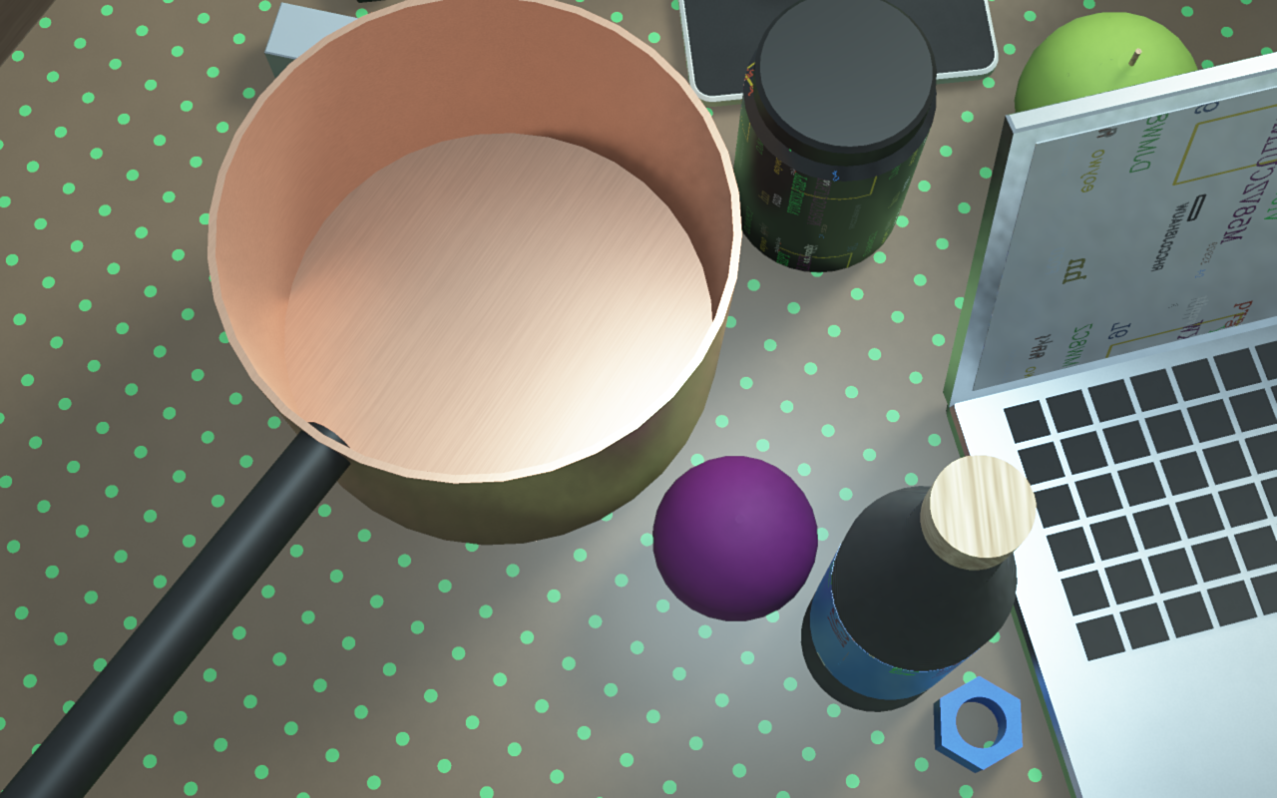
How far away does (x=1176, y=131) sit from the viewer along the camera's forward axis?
565 millimetres

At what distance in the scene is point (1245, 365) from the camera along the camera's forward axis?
710 millimetres

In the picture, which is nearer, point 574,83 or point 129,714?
point 129,714

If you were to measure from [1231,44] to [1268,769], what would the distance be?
1.095ft

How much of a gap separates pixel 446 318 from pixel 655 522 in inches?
5.54

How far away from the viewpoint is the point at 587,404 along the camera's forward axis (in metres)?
0.714

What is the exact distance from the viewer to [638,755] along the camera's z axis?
0.673 m

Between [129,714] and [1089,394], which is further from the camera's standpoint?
[1089,394]

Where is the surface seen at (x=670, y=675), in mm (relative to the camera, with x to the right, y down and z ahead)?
(13, 114, 682)

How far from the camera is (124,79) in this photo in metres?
0.766

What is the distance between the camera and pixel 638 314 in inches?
28.59

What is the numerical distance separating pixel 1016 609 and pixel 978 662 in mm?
27

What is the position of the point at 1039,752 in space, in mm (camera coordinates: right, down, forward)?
(163, 144, 673)

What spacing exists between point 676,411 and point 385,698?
0.175m

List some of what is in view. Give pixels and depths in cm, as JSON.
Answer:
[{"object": "ball", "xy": [734, 539], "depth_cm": 63.3}, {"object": "pot", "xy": [447, 302], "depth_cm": 72.8}]

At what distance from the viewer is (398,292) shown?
72.9cm

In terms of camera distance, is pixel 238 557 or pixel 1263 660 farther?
pixel 1263 660

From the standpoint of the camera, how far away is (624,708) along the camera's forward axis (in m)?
0.678
